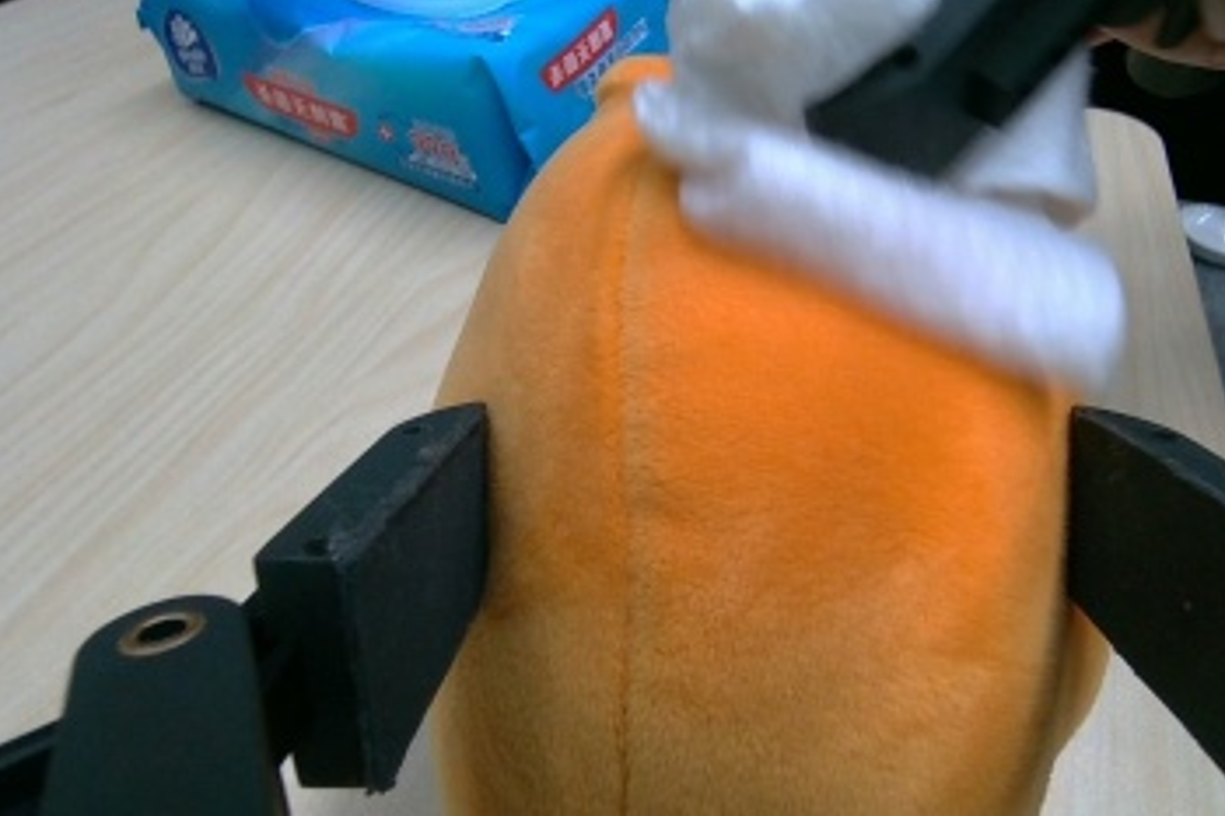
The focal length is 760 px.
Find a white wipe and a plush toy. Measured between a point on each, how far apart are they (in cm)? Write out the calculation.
White wipe: pixel (957, 250), depth: about 8.9 cm
Plush toy: pixel (785, 348), depth: about 8.9 cm
Gap in the image plane: about 2.3 cm
Depth gap = 8.9 - 8.9 = 0.0 cm
Straight-line distance = sqrt(gap in the image plane^2 + depth gap^2) = sqrt(2.3^2 + 0.0^2) = 2.3 cm
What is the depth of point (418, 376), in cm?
23.1
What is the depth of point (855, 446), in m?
0.089
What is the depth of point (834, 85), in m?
0.080
